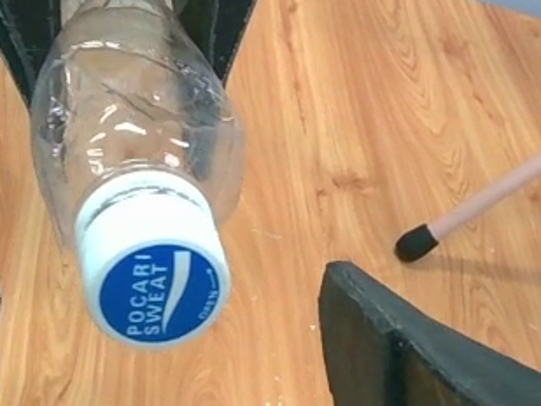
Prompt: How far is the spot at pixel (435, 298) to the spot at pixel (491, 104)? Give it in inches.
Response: 10.3 inches.

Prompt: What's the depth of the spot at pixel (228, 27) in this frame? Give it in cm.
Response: 21.9 centimetres.

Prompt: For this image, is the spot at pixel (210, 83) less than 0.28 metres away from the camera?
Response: Yes.

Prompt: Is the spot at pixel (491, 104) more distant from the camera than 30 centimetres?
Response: Yes.

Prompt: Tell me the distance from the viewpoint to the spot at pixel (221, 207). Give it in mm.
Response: 189 millimetres.

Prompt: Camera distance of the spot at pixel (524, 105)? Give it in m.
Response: 0.741 metres.

